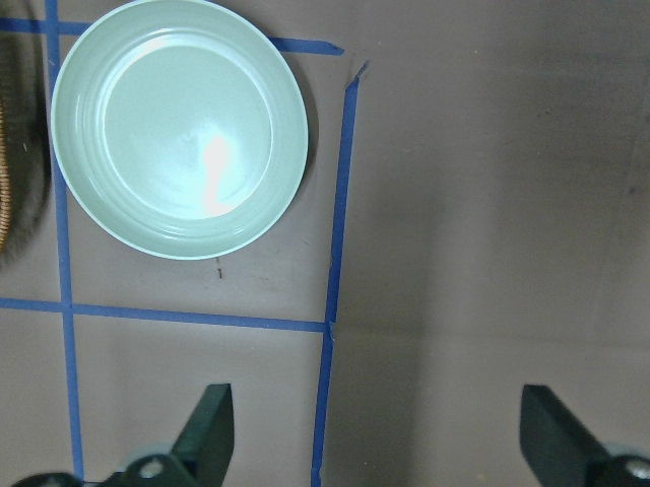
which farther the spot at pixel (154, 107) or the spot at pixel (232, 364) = the spot at pixel (232, 364)
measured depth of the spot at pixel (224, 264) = 16 inches
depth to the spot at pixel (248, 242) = 15 inches
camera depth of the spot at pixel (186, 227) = 16 inches
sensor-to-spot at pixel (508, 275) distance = 17 inches
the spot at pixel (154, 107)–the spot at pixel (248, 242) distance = 5 inches
